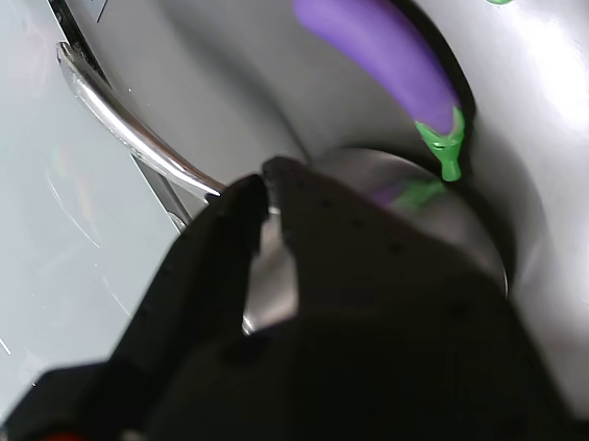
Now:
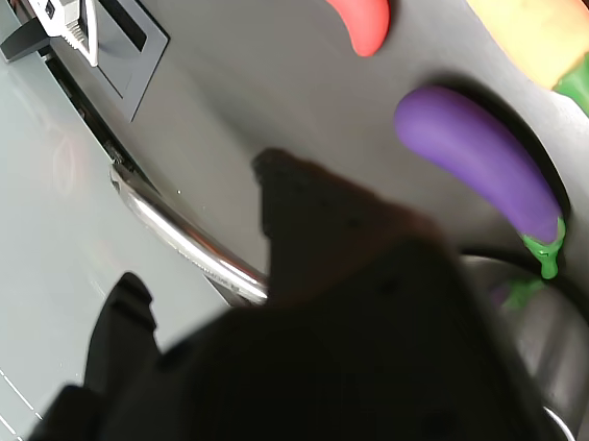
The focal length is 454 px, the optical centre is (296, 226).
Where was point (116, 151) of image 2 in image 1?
[82, 52]
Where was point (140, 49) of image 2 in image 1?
out of view
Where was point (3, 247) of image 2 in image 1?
out of view
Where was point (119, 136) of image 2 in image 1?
[87, 38]
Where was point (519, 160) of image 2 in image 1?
[411, 40]
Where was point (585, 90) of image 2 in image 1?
out of view
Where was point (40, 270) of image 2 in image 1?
out of view
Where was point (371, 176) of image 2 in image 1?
[285, 67]
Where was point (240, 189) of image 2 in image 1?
[178, 84]
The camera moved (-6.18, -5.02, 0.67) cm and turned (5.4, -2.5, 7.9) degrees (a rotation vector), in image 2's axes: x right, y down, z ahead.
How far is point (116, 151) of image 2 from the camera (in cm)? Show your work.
Same point in image 1: (82, 52)
Lens distortion: too large to triangulate
Depth ≈ 55.4 cm
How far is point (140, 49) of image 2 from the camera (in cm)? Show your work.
Same point in image 1: out of view, so can't triangulate
Depth ≈ 39.5 cm
